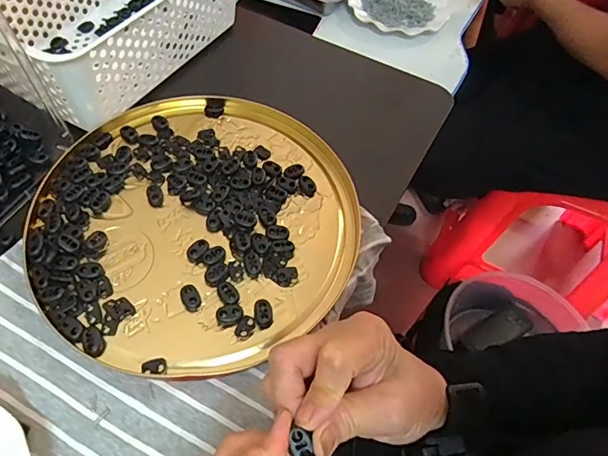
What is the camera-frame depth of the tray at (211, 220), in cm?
42.9
